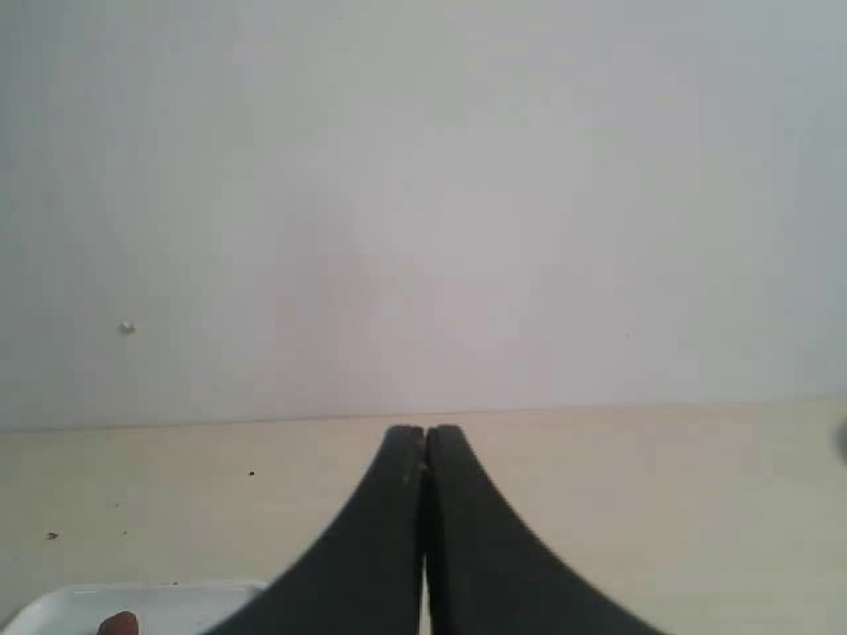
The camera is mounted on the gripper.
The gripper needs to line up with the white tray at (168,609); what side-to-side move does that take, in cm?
17.6 centimeters to the left
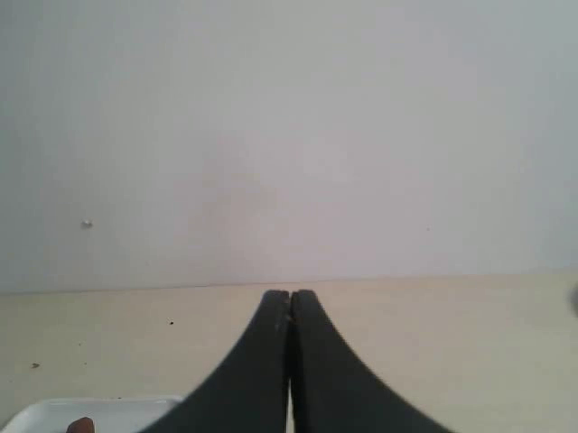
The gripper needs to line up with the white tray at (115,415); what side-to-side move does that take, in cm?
17.6 centimeters to the left
